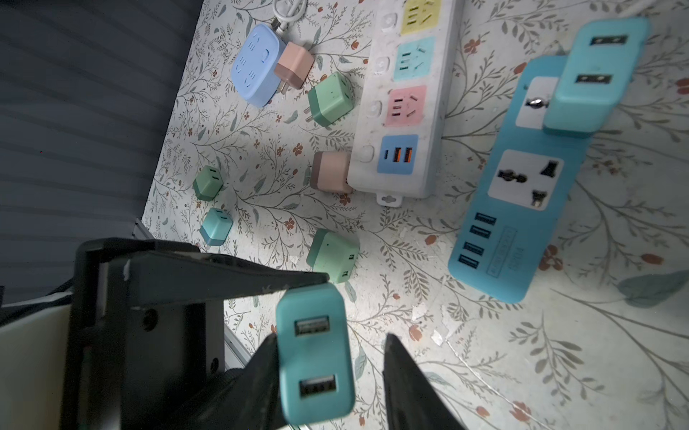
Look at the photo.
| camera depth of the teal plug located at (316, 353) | 8.3 centimetres |
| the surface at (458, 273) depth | 17.9 centimetres |
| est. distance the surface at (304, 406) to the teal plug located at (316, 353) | 1.5 centimetres |
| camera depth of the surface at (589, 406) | 15.4 centimetres |
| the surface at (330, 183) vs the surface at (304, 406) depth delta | 18.3 centimetres |
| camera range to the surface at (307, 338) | 8.4 centimetres |
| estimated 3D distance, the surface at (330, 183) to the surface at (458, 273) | 14.5 centimetres |
